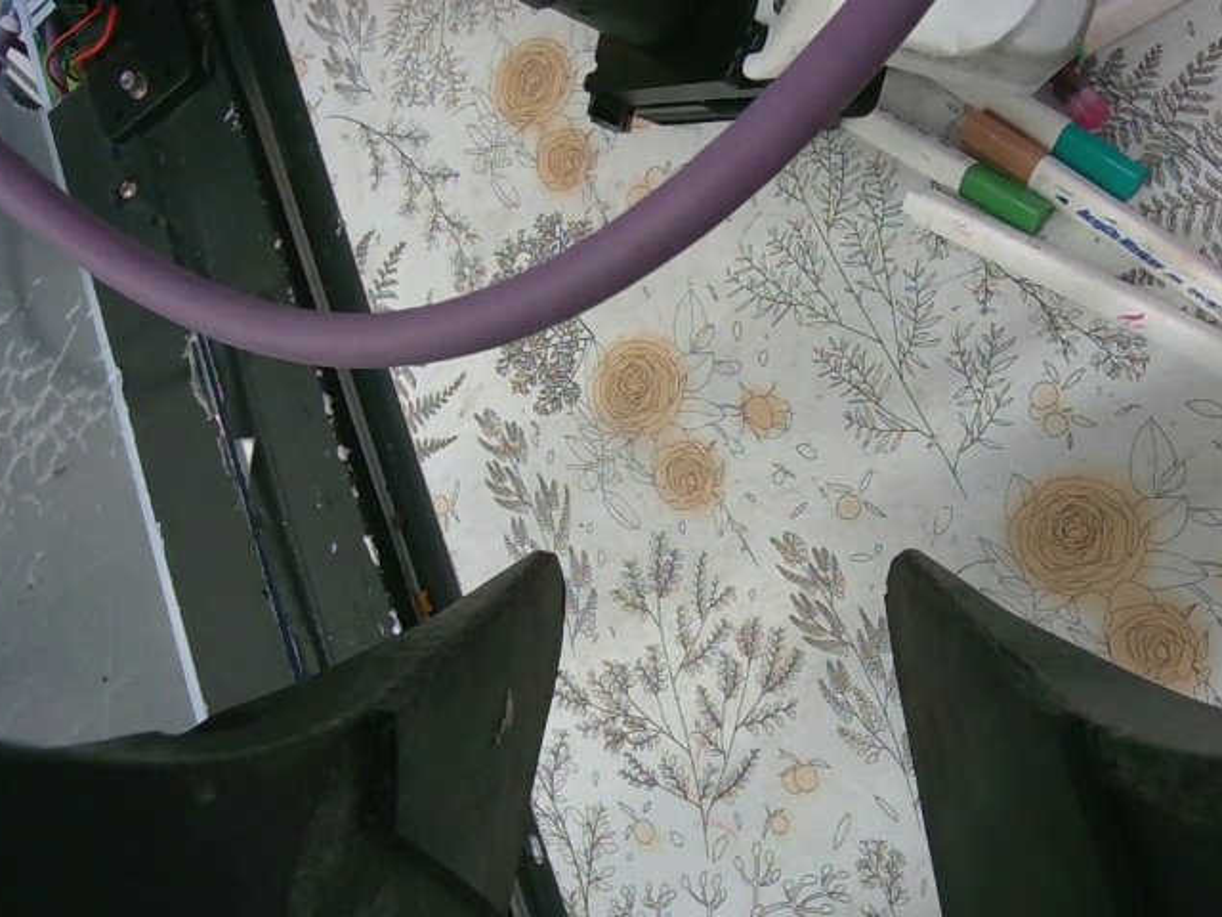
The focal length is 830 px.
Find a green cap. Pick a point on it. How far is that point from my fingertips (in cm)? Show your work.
Where the fingertips would meet: at (723, 569), depth ≈ 14.9 cm
Green cap: at (1003, 199), depth ≈ 28.2 cm
Ahead = object depth − fingertip depth = 28.2 − 14.9 = 13.3 cm
Right of the fingertips ≈ 9.5 cm
Down from the fingertips ≈ -11.0 cm
Total distance = √(ahead² + right² + down²) = √(13.3² + 9.5² + (-11.0)²) = 19.7 cm
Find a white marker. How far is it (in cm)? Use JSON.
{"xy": [948, 218], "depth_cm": 28.6}
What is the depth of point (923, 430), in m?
0.293
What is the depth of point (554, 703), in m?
0.334
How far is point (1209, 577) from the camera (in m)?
0.260
